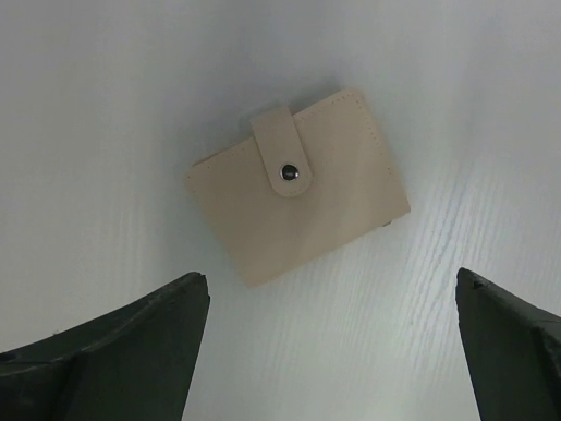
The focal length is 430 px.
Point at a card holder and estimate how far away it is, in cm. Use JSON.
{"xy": [296, 187], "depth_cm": 22.7}
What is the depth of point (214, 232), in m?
0.244
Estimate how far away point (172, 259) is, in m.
0.245
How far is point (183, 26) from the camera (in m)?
0.223
